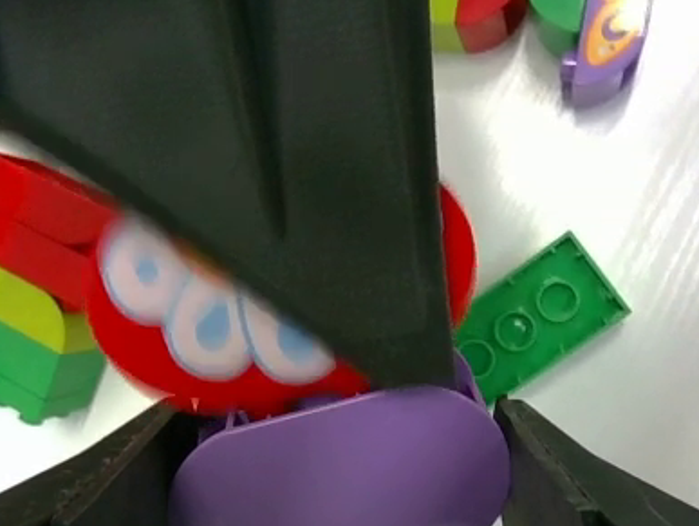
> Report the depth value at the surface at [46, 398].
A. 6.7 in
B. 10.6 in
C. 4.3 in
B
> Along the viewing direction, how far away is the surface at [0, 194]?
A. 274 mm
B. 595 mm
A
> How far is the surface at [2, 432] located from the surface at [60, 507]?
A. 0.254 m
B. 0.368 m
A
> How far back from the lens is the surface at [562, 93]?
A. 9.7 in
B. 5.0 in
A
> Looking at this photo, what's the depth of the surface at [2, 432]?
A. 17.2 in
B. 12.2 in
B
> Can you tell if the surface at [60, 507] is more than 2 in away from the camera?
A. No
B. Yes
B
